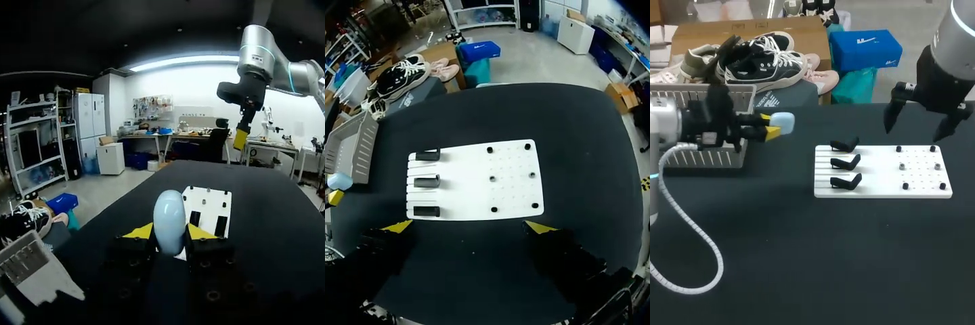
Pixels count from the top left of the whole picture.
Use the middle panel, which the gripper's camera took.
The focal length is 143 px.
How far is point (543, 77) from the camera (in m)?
1.196
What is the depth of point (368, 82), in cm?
116.9
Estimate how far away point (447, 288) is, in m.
0.247
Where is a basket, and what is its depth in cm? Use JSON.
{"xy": [348, 145], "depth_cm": 44.4}
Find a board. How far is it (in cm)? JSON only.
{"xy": [507, 196], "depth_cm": 26.8}
